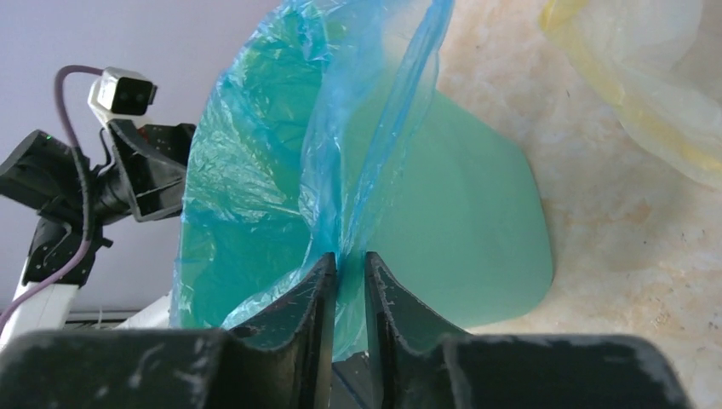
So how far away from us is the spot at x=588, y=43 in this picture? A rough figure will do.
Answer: It's 21cm away.
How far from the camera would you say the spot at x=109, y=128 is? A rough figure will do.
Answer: 34cm.
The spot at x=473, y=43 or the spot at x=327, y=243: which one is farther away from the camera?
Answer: My answer is the spot at x=473, y=43.
